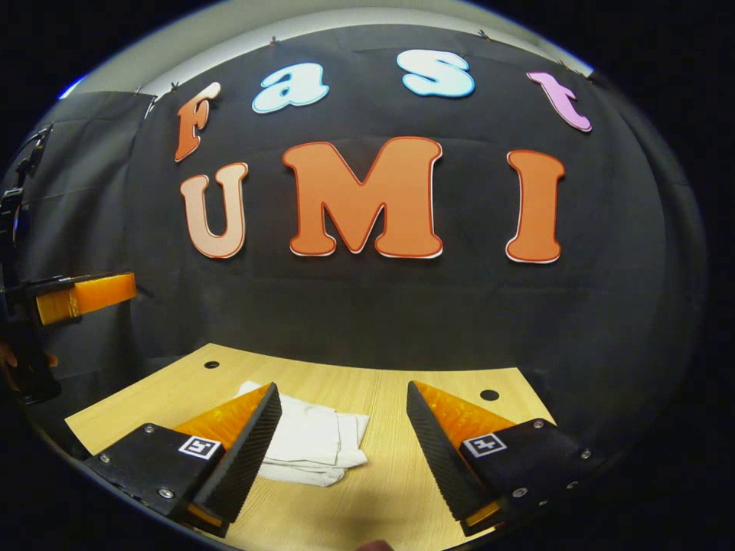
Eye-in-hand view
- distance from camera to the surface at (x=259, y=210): 572 millimetres
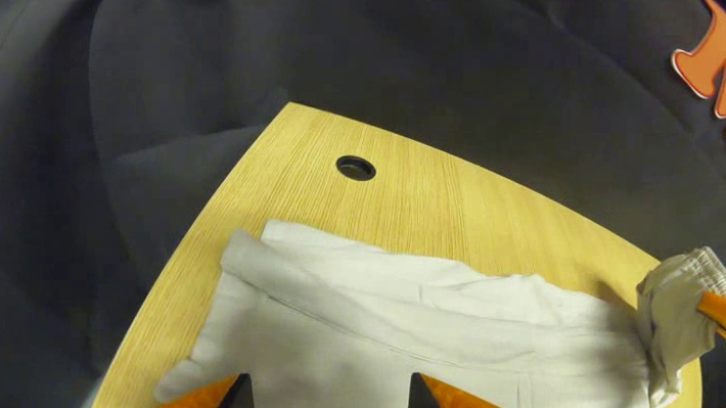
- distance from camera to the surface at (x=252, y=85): 326 millimetres
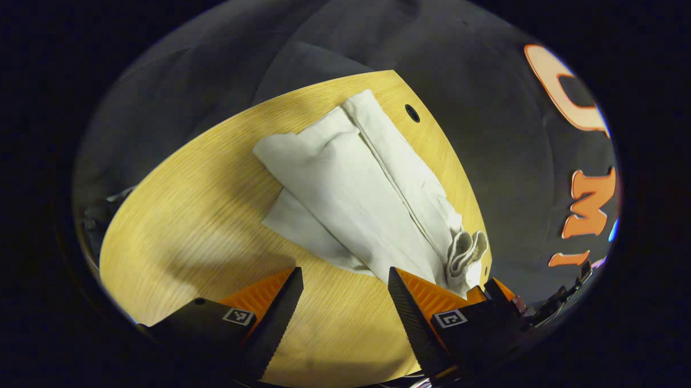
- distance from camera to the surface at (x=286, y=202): 155 millimetres
